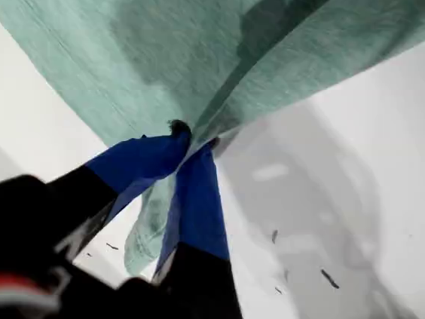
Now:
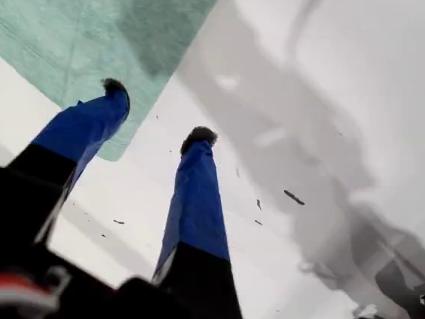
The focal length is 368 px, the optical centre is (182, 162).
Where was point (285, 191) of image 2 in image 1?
[322, 270]
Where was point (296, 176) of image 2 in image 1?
[340, 263]
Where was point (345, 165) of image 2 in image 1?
[400, 268]
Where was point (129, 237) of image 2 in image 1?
[119, 262]
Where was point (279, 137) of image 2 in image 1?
[339, 225]
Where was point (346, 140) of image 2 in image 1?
[413, 248]
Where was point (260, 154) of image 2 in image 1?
[309, 233]
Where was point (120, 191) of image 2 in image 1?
[124, 221]
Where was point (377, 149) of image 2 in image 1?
out of view
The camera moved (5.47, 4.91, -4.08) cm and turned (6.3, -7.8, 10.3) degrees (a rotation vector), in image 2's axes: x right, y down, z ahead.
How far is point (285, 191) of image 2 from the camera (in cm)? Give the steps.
In image 1: (322, 270)
Lens distortion: small
With the camera's turn undone = (322, 270) rotated by (-6.3, 7.8, -10.3) degrees = (413, 290)
Shift in x = 413 - 285 = 128 px
Pixels from centre = 413 - 182 = 231 px
Depth = (focal length * move right - pixels from centre * move ahead) / shift = (368 * 5.47 - 231 * (-4.08)) / 128 = (2012.96 - (-942.48)) / 128 = 2955.44 / 128 = 23.1 cm
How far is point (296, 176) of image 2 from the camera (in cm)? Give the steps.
In image 1: (340, 263)
Lens distortion: small
With the camera's turn undone = (340, 263) rotated by (-6.3, 7.8, -10.3) degrees = (432, 279)
Shift in x = 432 - 296 = 136 px
Pixels from centre = 432 - 182 = 250 px
Depth = (focal length * move right - pixels from centre * move ahead) / shift = (368 * 5.47 - 250 * (-4.08)) / 136 = (2012.96 - (-1020)) / 136 = 3032.96 / 136 = 22.3 cm
